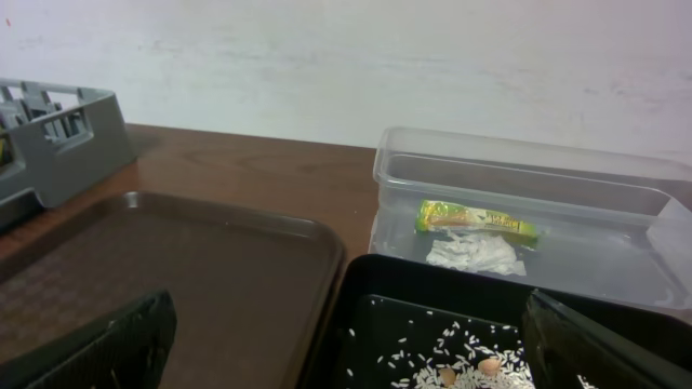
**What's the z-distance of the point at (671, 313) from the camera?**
Approximately 31.2 centimetres.

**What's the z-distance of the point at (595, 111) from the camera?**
Approximately 53.1 centimetres.

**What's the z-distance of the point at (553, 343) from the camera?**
Approximately 7.7 centimetres.

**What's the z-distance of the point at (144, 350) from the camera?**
Approximately 8.6 centimetres.

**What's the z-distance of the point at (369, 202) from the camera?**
Approximately 46.1 centimetres.

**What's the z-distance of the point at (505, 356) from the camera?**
Approximately 27.2 centimetres.

